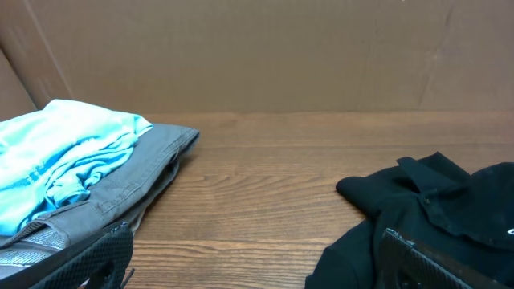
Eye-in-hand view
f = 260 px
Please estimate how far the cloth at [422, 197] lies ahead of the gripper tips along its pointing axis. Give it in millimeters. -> Around 184 millimeters.
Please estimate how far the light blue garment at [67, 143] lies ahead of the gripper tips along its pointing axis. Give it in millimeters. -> Around 204 millimeters.
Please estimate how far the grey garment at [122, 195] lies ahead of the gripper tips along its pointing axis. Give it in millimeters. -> Around 156 millimeters.
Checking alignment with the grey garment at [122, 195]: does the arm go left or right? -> Left.
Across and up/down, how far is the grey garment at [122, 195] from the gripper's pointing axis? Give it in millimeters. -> Left 146 millimeters, down 99 millimeters.
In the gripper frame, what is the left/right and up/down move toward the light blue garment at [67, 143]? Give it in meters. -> Left 0.23 meters, down 0.06 meters.
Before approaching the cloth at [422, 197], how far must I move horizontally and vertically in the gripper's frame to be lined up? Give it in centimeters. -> Right 20 centimeters, down 12 centimeters.
